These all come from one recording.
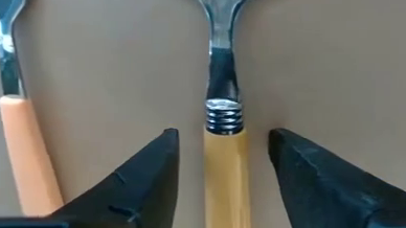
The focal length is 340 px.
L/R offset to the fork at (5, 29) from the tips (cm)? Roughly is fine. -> 7 centimetres to the left
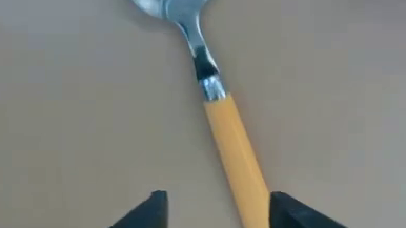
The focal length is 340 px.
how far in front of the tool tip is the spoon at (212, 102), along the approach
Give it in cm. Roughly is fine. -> Around 7 centimetres
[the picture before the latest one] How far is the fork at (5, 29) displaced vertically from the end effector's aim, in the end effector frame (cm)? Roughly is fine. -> 4 centimetres up
